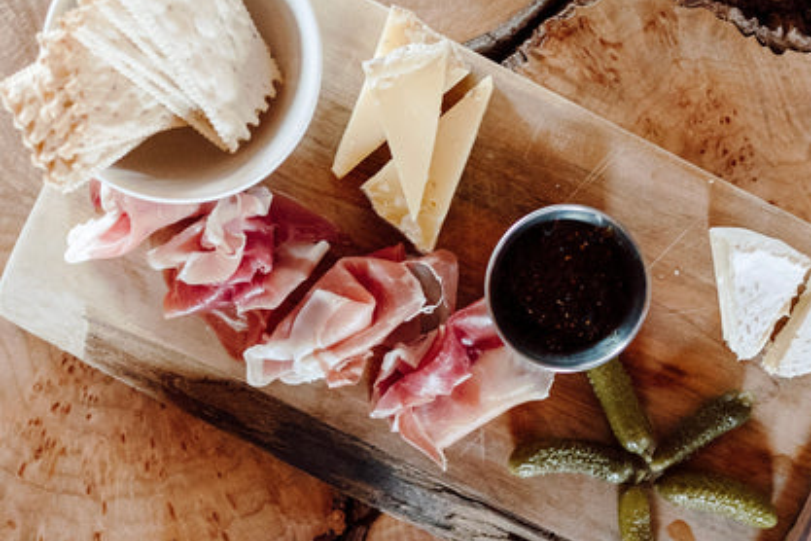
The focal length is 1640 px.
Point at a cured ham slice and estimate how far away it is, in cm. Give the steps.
Position in the image: (349, 320)
Edge pixels: (249, 382), (450, 255)
Span in pixels = √((450 - 249)² + (382 - 255)²) = 238 px
True span ≈ 10.4 cm
Distance = focal length · true span / span in pixels = 1640 · 10.4 / 238 = 71.7 cm
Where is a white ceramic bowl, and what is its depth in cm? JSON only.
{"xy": [286, 108], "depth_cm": 67.6}
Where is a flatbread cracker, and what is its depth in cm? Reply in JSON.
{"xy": [187, 12], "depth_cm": 63.7}
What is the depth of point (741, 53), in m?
0.770
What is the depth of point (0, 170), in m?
0.771
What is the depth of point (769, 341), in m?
0.751
